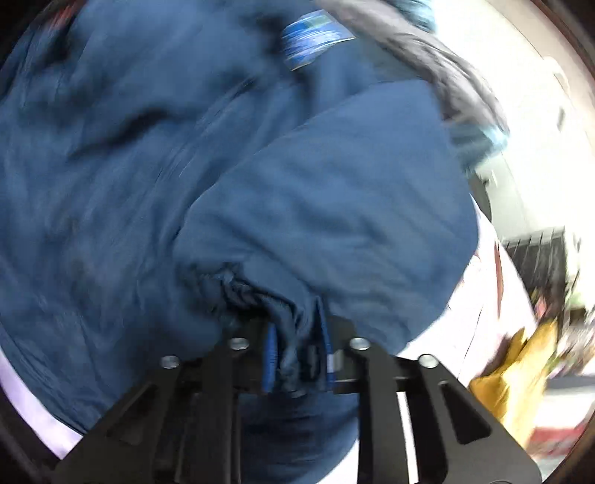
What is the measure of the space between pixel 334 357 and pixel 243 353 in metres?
0.031

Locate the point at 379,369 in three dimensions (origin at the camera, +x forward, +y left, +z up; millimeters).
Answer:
(61, -27, -40)

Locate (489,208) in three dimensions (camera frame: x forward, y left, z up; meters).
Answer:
(0.830, -0.976, 0.176)

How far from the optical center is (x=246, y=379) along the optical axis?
0.062 meters

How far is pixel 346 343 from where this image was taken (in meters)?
0.077

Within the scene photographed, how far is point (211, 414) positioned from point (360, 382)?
0.046m

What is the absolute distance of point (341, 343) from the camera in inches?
3.03

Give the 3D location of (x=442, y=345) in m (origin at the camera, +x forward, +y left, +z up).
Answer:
(0.232, -0.192, -0.133)

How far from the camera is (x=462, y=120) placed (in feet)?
1.549

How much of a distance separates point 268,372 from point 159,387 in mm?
36

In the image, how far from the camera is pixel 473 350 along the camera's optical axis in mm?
250

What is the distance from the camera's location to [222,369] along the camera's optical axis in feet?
0.199

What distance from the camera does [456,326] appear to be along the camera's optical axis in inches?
9.72

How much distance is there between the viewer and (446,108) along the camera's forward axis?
1.614 ft

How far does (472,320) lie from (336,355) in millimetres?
333

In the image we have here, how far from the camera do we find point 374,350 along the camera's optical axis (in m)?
0.070

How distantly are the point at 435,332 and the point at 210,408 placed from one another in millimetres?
280
